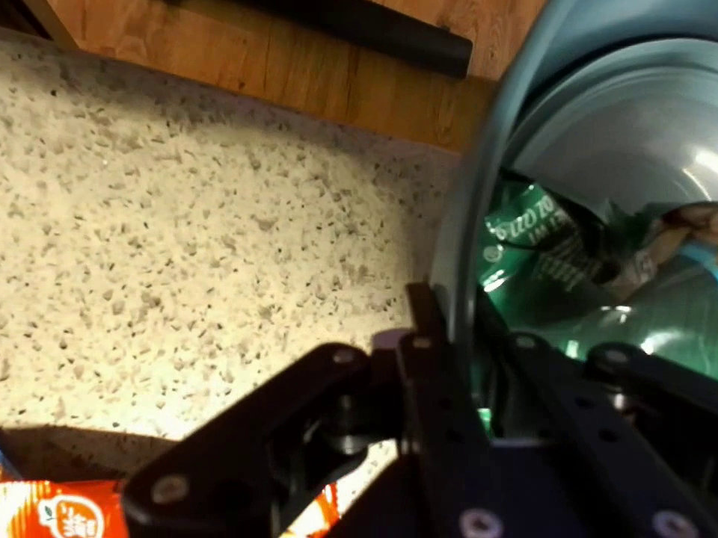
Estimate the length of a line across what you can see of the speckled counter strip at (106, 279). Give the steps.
Physical size ≈ 16.8 cm
Opposite edges: (53, 473), (163, 76)
Apparent size = sqrt((163 - 53)^2 + (473 - 76)^2) = 412 px
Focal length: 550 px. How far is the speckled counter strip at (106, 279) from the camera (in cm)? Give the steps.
Depth = focal length * physical size / apparent size = 550 * 16.8 / 412 = 22.4 cm
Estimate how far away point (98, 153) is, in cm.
22.1
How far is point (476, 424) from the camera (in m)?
0.094
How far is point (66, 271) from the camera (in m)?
0.220
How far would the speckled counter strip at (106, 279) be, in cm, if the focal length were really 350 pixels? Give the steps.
Depth = focal length * physical size / apparent size = 350 * 16.8 / 412 = 14.3 cm
